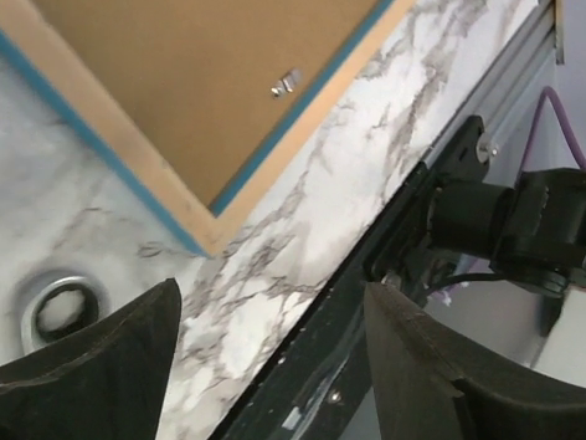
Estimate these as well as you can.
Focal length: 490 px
[INFO] the point at (274, 67) depth (from camera) (millimetres): 258
[INFO] the point at (18, 175)–the point at (554, 308) distance (millimetres): 850
[INFO] the point at (447, 204) depth estimate (millimetres): 401
[INFO] the point at (34, 301)-to-point at (423, 83) depth gap (millimetres): 196
[INFO] the point at (554, 308)/the point at (221, 219) closer to camera: point at (221, 219)
[INFO] the point at (18, 175) depth (millimetres): 188
[INFO] spatial distance the point at (423, 83) to the point at (34, 301) (millimetres): 317
